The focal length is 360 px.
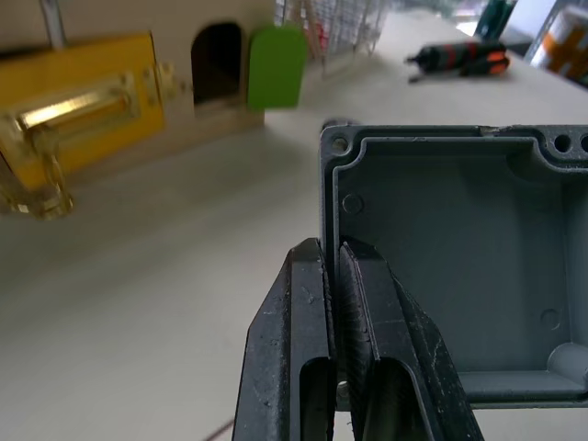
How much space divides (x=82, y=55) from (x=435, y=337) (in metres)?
0.223

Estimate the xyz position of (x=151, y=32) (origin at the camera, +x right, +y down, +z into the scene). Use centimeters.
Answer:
(-8.8, -11.5, 22.0)

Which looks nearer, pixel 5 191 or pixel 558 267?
pixel 558 267

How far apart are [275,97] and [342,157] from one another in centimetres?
23.6

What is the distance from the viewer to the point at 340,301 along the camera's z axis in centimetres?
8.1

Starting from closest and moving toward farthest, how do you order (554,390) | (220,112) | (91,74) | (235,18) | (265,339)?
(265,339), (554,390), (91,74), (235,18), (220,112)

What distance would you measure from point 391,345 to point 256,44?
0.266 m

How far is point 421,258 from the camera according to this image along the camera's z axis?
10.8 centimetres

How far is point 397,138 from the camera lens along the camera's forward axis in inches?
3.77

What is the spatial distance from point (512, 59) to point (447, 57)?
0.186 meters

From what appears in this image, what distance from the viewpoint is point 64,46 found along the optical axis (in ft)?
0.614

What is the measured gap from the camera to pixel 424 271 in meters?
0.108

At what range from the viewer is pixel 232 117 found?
1.026ft

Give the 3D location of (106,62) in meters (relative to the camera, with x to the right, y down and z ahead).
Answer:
(-0.109, -0.091, 0.207)

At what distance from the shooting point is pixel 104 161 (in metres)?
0.252

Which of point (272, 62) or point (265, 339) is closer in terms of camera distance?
point (265, 339)

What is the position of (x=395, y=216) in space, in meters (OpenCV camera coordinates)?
(0.030, -0.001, 0.108)

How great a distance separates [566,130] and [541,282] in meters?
0.045

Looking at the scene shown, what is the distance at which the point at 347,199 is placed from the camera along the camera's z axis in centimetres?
10.6

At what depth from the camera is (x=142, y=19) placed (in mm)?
212

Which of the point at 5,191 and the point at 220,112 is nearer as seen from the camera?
the point at 5,191

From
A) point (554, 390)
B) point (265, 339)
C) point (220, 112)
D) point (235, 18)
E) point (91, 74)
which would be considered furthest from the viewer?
point (220, 112)

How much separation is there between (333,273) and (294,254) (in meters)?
0.013
